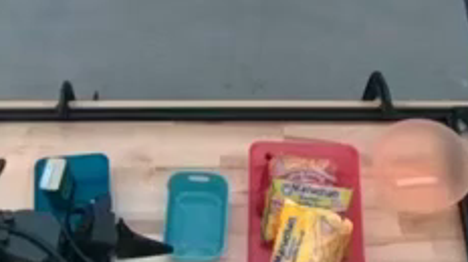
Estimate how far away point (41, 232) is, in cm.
68.8
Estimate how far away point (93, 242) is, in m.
0.72
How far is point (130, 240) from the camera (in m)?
0.81
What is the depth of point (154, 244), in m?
0.82
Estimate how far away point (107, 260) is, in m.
0.79
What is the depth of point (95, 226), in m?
0.72
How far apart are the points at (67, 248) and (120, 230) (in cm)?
7.7
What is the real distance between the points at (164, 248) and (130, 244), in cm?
4.4
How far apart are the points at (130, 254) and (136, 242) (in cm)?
2.9
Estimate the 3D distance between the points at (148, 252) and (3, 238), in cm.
20.9
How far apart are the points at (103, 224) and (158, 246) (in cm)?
10.8
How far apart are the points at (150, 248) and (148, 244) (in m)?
0.009
